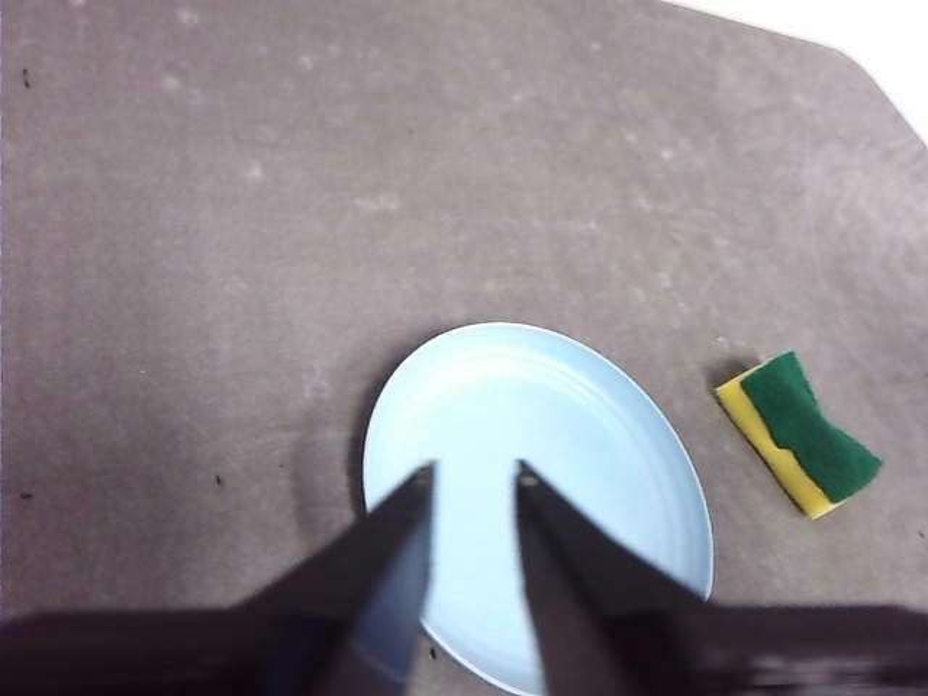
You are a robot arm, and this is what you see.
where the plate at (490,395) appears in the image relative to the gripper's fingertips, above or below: above
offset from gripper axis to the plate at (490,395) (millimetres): right by 8, down by 89
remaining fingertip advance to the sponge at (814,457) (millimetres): 277
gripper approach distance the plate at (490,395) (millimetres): 246
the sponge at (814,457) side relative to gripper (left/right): right
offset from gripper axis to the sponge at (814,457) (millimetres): right by 221, down by 147
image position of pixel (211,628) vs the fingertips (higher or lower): lower
